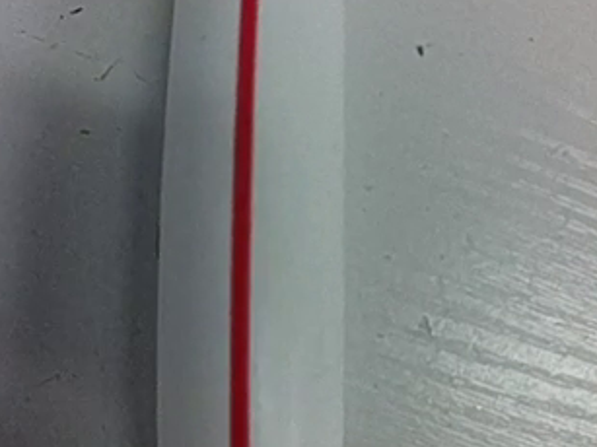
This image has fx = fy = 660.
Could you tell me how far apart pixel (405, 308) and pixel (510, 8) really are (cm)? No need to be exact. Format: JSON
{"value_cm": 6}
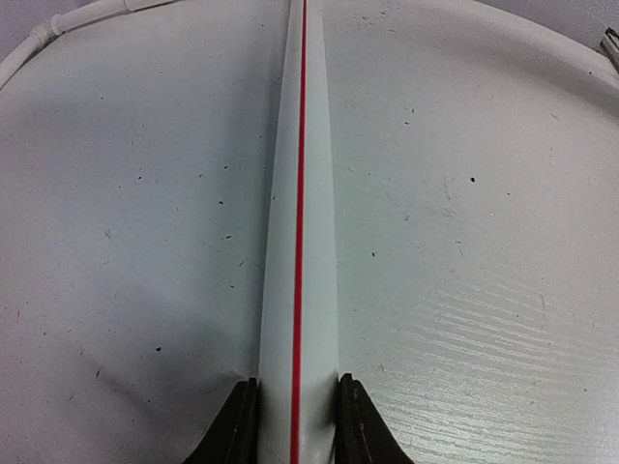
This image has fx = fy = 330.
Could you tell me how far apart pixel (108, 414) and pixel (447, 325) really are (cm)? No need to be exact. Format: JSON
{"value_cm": 13}
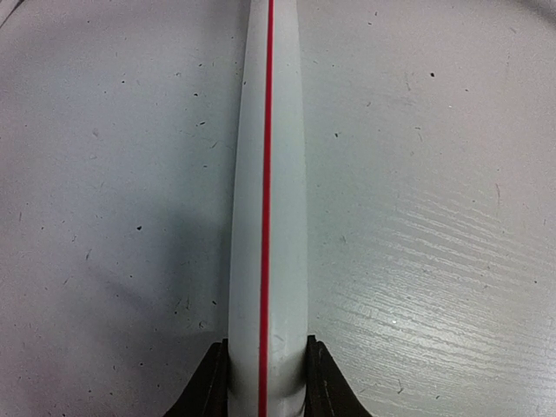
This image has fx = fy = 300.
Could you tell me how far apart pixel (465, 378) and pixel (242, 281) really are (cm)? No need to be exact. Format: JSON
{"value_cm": 10}
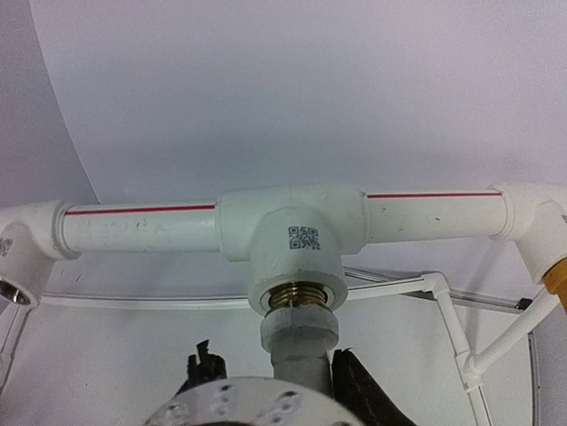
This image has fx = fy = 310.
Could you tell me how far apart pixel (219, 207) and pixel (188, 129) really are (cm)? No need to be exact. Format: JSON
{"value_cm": 44}
